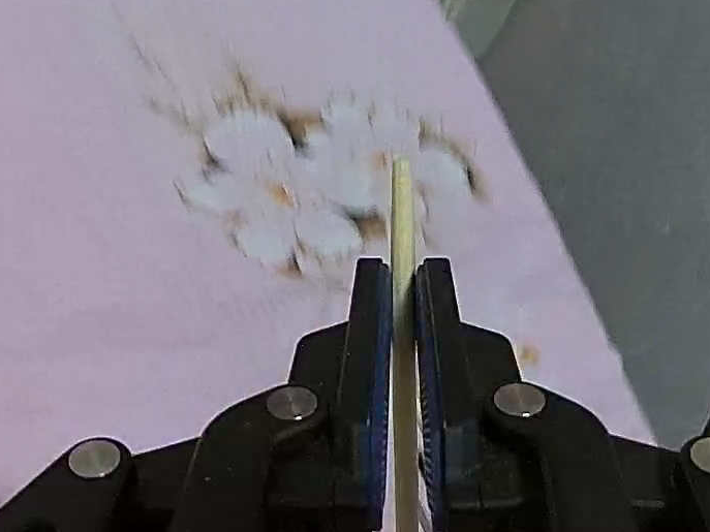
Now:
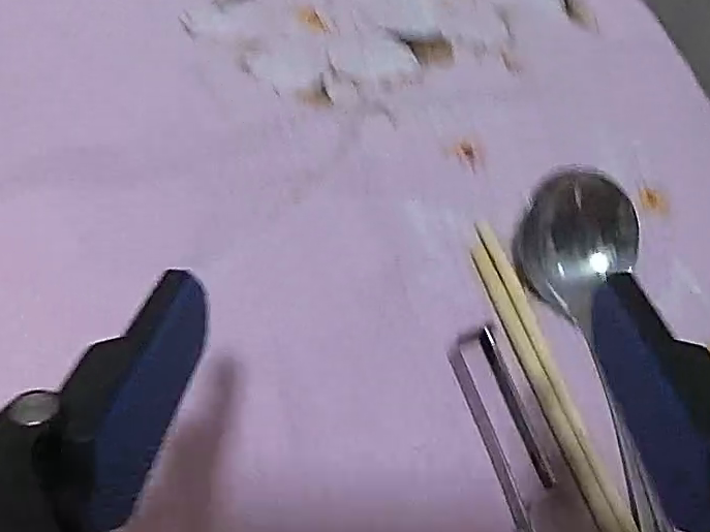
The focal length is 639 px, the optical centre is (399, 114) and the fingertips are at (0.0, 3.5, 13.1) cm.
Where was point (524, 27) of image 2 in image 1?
[438, 202]
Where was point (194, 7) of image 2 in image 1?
[185, 174]
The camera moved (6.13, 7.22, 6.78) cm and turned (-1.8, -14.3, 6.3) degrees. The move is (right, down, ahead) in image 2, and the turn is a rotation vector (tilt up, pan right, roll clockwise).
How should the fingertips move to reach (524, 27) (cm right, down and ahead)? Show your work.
Same point in image 1: (438, 202)
Lens distortion: small
Corrected for the turn = (438, 202) rotated by (1.8, 14.3, -6.3) degrees = (612, 171)
Disparity in y = 171 − 27 = 144 px
Pixels from centre = 171 − 114 = 57 px
Depth = (focal length × move down − pixels from centre × move ahead) ÷ disparity = (639 × 7.22 − 57 × 6.78) ÷ 144 = (4613.58 − 386.46) ÷ 144 = 4227.12 ÷ 144 = 29.4 cm
Right of the camera ≈ 5.9 cm
Down from the camera ≈ -4.1 cm
Offset = (right, down, depth) − fingertips = (5.9, -4.1, 29.4) − (0.0, 3.5, 13.1) = (5.9, -7.6, 16.3) cm
Between the fingers? no
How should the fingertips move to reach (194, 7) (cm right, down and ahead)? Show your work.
Same point in image 1: (185, 174)
Lens distortion: small
Corrected for the turn = (185, 174) rotated by (1.8, 14.3, -6.3) degrees = (358, 165)
Disparity in x = 358 − 194 = 164 px
Pixels from centre = 358 − 399 = -41 px
Depth = (focal length × move right − pixels from centre × move ahead) ÷ disparity = (639 × 6.13 − (-41) × 6.78) ÷ 164 = (3917.07 − (-277.98)) ÷ 164 = 4195.05 ÷ 164 = 25.6 cm
Right of the camera ≈ -8.6 cm
Down from the camera ≈ -4.5 cm
Offset = (right, down, depth) − fingertips = (-8.6, -4.5, 25.6) − (0.0, 3.5, 13.1) = (-8.6, -8.0, 12.5) cm
Between the fingers? no
